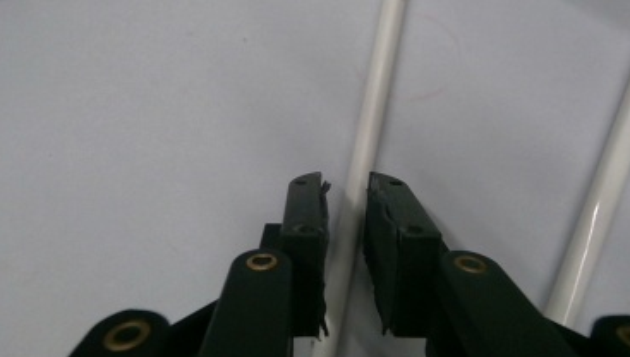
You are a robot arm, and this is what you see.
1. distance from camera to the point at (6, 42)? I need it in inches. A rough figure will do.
6
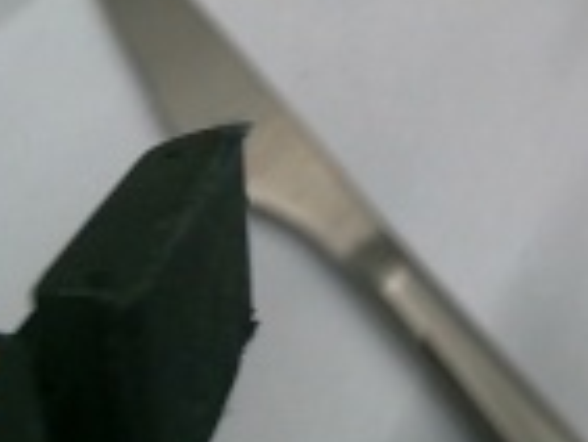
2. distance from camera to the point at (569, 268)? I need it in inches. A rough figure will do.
6
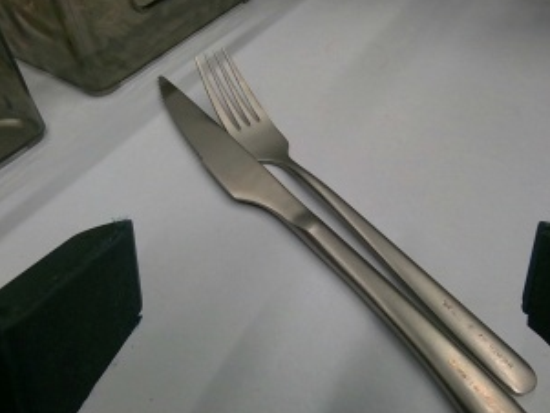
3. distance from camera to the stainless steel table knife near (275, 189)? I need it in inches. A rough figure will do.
7
